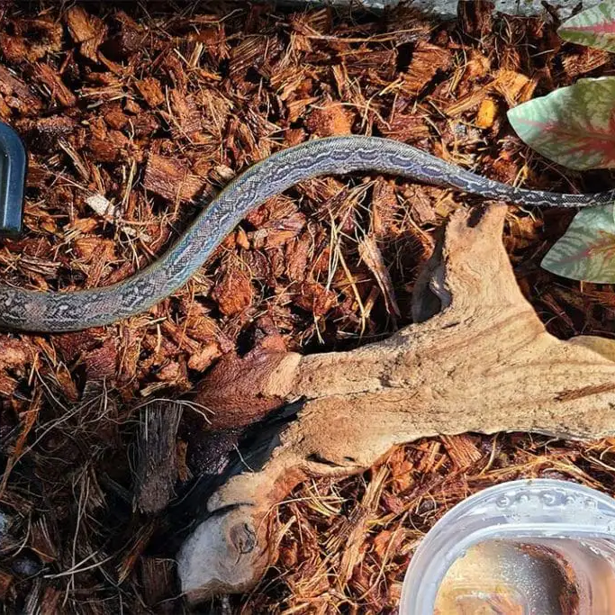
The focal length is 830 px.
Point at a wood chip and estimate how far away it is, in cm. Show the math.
Pixel: (156, 456)
Endpoints: (149, 513), (163, 401)
Size in the image = sqrt((163 - 149)**2 + (513 - 401)**2) = 113 px
Physical size ~ 4.9 cm
Distance from the camera = focal length * physical size / size in the image = 830 * 4.9 / 113 = 36.0 cm
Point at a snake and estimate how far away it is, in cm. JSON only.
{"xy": [226, 219], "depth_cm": 38.4}
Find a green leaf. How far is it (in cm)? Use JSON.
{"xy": [594, 122], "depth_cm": 38.2}
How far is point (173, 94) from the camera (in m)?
0.387
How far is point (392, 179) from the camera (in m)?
0.404
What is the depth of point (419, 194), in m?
0.403
